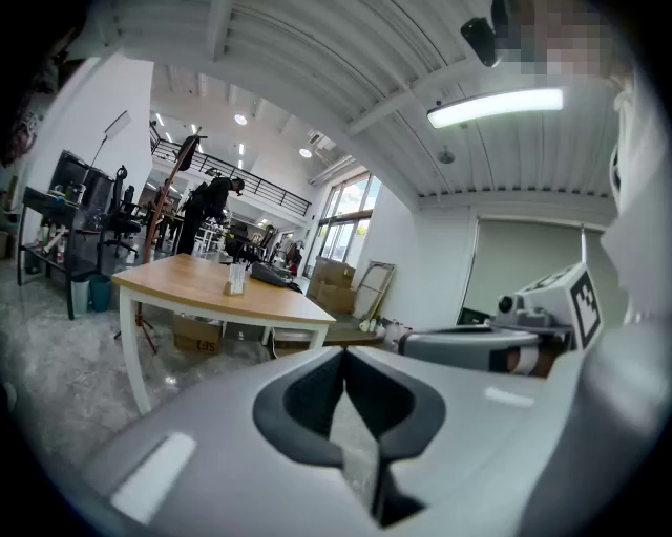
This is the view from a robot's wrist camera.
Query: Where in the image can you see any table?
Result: x=200, y=293
